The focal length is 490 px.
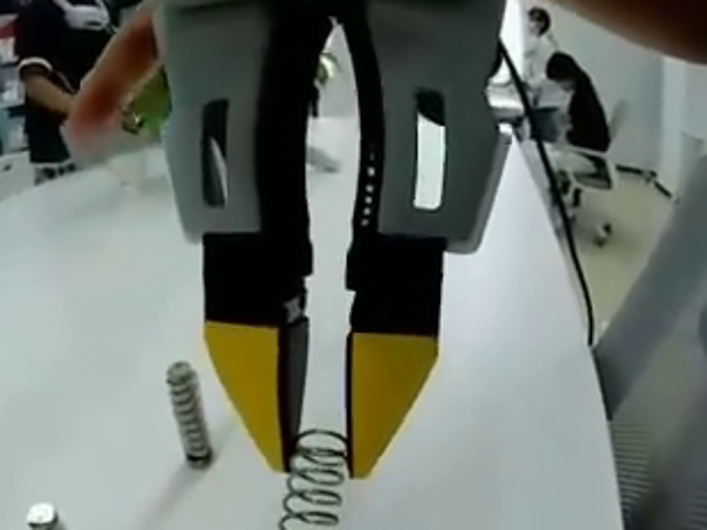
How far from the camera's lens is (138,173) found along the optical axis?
0.800 m

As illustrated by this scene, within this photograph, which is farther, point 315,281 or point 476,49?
point 315,281

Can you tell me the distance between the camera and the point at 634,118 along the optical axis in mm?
4188

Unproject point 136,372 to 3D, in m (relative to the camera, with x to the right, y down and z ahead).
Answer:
(-0.146, 0.070, 0.297)

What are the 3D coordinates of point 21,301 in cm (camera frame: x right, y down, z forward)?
(-33.9, 2.8, 41.5)

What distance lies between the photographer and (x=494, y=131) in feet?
0.338

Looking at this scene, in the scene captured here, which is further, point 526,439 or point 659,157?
point 659,157

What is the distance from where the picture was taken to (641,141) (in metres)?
4.279

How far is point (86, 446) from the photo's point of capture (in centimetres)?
22.9

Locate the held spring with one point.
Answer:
(308, 526)

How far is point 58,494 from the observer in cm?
19.2

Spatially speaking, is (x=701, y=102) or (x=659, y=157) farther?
(x=659, y=157)

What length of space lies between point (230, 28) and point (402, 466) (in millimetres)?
203

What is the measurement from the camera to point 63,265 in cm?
50.5

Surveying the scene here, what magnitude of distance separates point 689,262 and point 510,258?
0.229 m

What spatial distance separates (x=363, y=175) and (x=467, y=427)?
0.185 metres

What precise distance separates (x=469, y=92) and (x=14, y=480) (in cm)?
27.6

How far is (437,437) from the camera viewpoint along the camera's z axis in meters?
0.243
